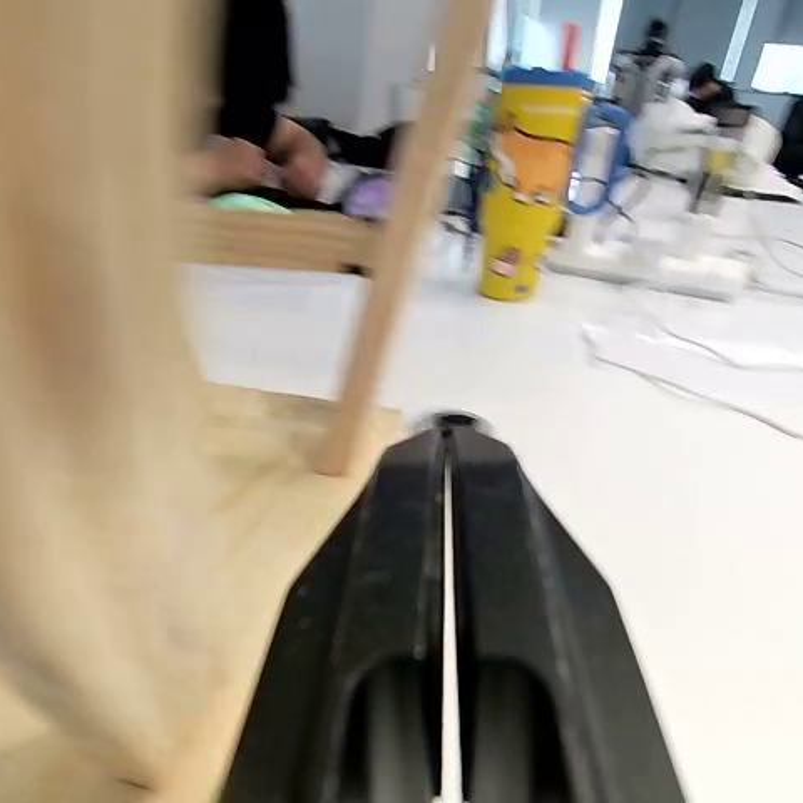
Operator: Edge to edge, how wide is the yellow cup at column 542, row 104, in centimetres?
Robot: 7.6
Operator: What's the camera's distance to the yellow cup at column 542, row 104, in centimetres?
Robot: 43.5
